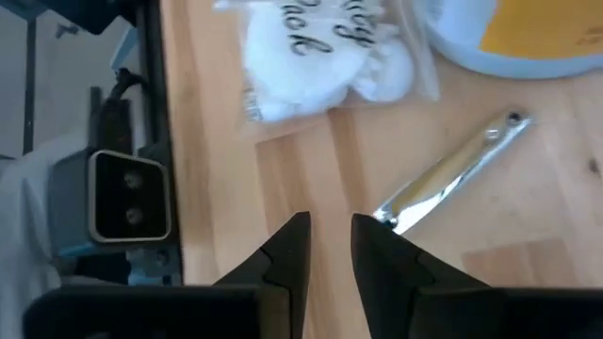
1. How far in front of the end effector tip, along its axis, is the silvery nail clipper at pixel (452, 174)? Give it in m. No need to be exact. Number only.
0.03
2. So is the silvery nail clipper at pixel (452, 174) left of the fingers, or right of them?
right
